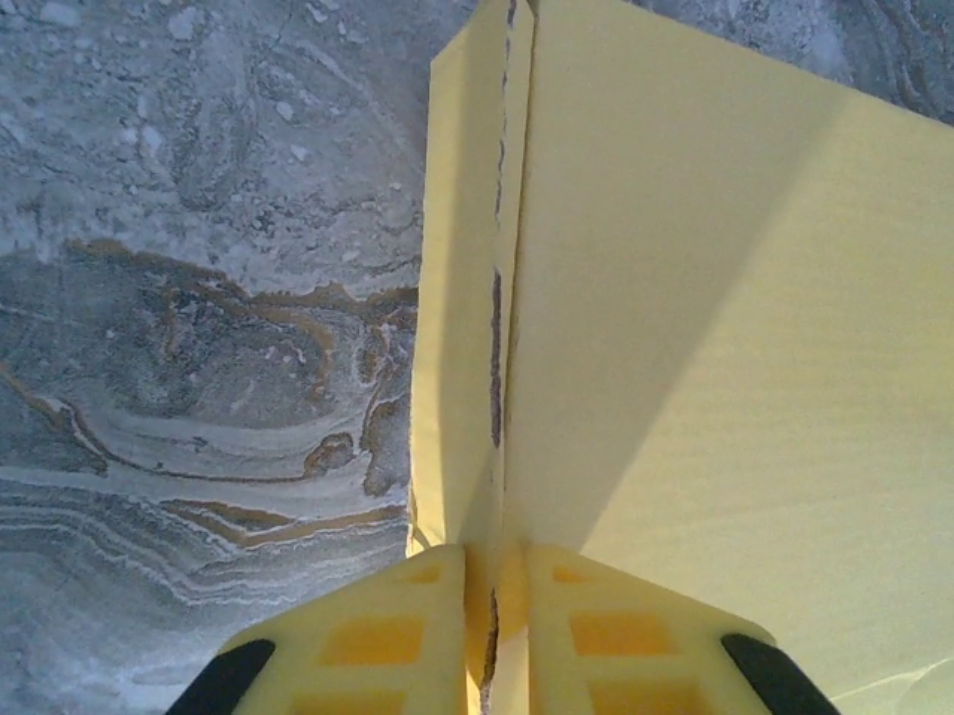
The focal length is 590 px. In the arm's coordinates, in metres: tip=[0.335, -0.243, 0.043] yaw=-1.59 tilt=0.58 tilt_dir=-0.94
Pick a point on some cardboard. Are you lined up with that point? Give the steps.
Cardboard: pixel (723, 358)
Where the gripper would land: (442, 533)
Offset right in the picture ~ 0.045 m
Offset up in the picture ~ 0.033 m
Picture right, in the arm's axes = (cos(yaw), sin(yaw)) = (cos(-1.59), sin(-1.59)) = (-0.019, -1.000)
Picture up, in the arm's axes = (-sin(yaw), cos(yaw)) = (1.000, -0.019)
Move = offset right * picture right + offset up * picture up = 0.045 * (-0.019, -1.000) + 0.033 * (1.000, -0.019) = (0.032, -0.046) m
Target = tip + move = (0.335, -0.243) + (0.032, -0.046) = (0.367, -0.289) m
Length of the move = sqrt(0.032**2 + (-0.046)**2) = 0.056 m
Lined up (within 0.02 m)? 0.056 >= 0.02, so no
